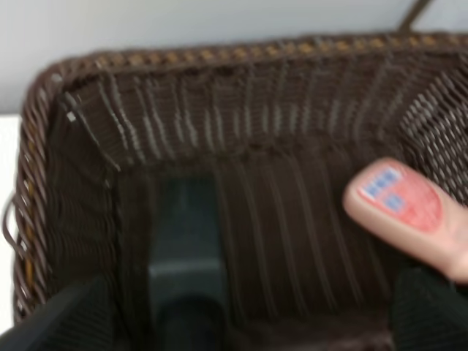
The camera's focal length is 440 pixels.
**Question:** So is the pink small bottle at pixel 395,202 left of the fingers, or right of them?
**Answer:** Pretty sure it's right.

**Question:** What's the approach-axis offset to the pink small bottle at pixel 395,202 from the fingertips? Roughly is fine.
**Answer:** 16 cm.

